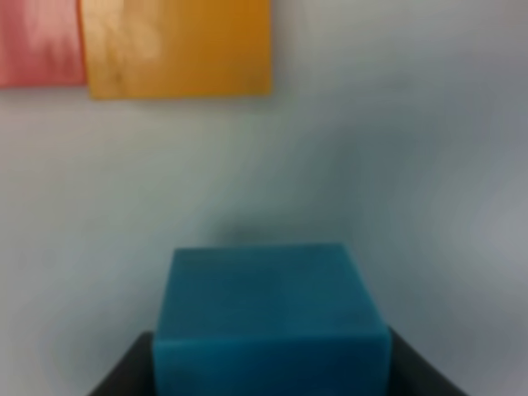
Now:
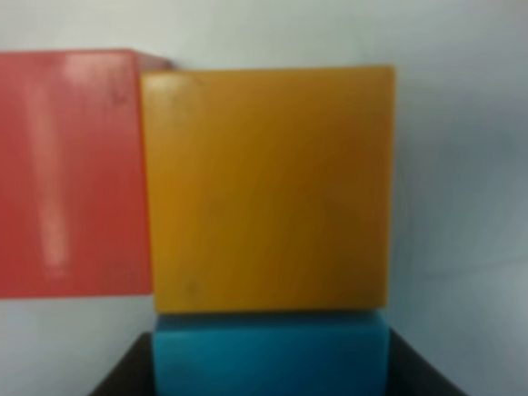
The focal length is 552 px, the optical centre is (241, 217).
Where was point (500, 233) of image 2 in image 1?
[376, 64]
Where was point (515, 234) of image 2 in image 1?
[388, 65]
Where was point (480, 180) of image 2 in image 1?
[358, 17]
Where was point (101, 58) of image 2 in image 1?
out of view
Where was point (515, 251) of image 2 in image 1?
[389, 79]
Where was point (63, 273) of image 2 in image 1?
[11, 67]
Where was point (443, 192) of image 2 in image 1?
[328, 27]
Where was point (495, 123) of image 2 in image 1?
out of view
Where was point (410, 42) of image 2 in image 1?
out of view
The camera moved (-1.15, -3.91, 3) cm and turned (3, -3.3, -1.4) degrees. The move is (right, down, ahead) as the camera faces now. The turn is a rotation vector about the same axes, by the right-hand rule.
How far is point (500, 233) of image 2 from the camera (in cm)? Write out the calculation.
Same point in image 1: (376, 64)
Lens distortion: small
With the camera's turn undone = (376, 64) rotated by (-3, 3.3, 1.4) degrees = (412, 96)
Disparity in y = 96 − 233 = -137 px
Pixels from centre = 96 − 217 = -121 px
Depth = (focal length × move down − pixels from centre × move ahead) / disparity = (552 × (-3.91) − (-121) × 3) / (-137) = (-2158.32 − (-363)) / (-137) = -1795.32 / (-137) = 13.1 cm
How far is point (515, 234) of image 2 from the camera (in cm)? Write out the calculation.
Same point in image 1: (388, 65)
Lens distortion: small
With the camera's turn undone = (388, 65) rotated by (-3, 3.3, 1.4) degrees = (424, 97)
Disparity in y = 97 − 234 = -137 px
Pixels from centre = 97 − 217 = -120 px
Depth = (focal length × move down − pixels from centre × move ahead) / disparity = (552 × (-3.91) − (-120) × 3) / (-137) = (-2158.32 − (-360)) / (-137) = -1798.32 / (-137) = 13.1 cm
